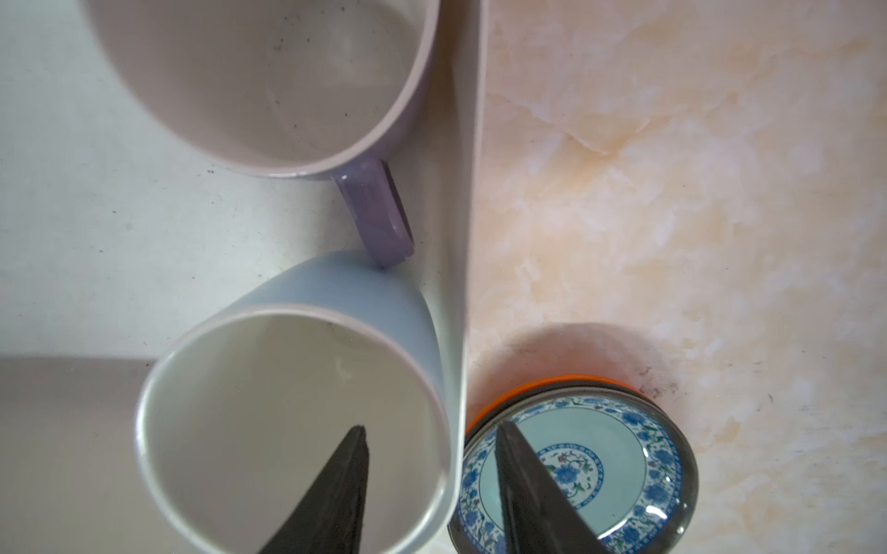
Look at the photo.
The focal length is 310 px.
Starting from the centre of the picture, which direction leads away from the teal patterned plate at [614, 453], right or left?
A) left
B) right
A
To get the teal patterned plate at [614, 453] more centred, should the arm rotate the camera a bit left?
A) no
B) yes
A
